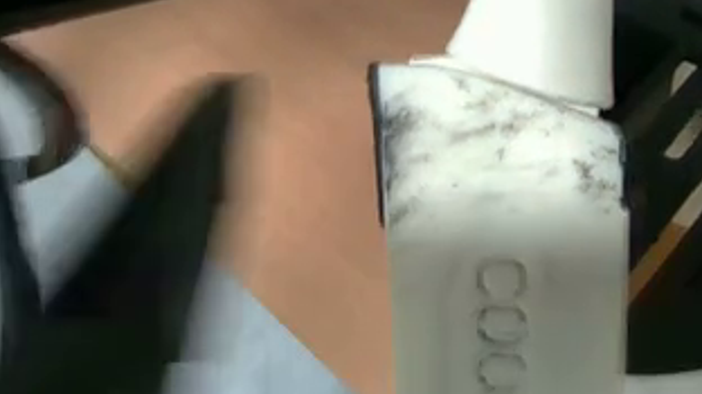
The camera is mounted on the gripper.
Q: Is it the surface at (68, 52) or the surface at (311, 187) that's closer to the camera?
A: The surface at (311, 187) is closer.
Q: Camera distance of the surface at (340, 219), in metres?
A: Its depth is about 0.481 meters.
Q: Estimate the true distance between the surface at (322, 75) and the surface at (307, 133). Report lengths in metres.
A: ~0.056 meters
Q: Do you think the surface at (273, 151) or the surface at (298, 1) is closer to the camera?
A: The surface at (273, 151) is closest.
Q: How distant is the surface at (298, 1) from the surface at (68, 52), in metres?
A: Roughly 0.209 meters.
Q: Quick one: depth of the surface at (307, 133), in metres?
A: About 0.529 meters.
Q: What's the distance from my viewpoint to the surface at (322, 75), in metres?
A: 0.557 meters, roughly.
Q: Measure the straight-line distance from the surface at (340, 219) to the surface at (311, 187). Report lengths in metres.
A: approx 0.035 meters
